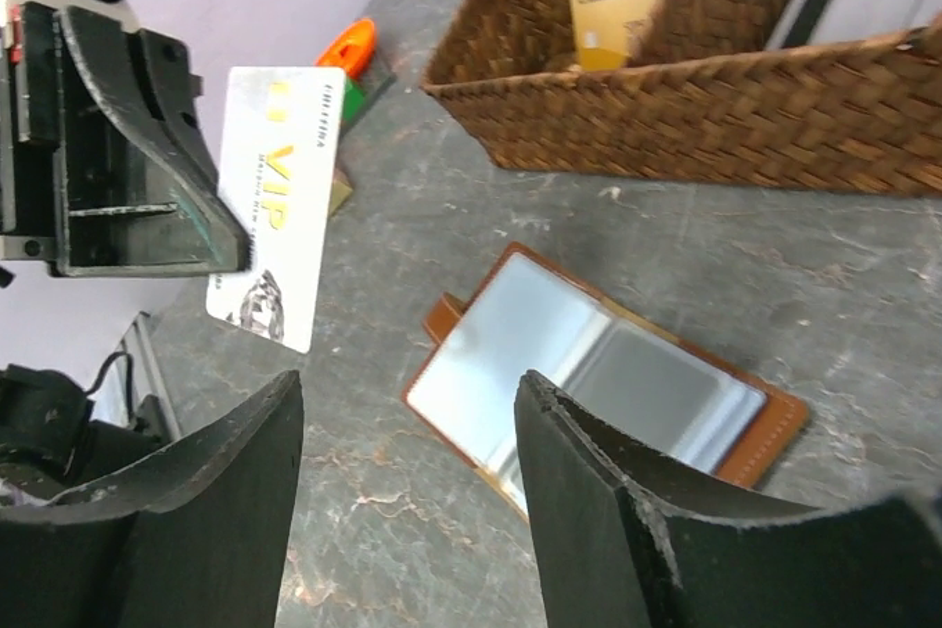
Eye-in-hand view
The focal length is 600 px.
forward distance from fingertips along the gripper's pointing direction to the card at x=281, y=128 (centimeters):
8.0
L/R of the card w.r.t. gripper:
left
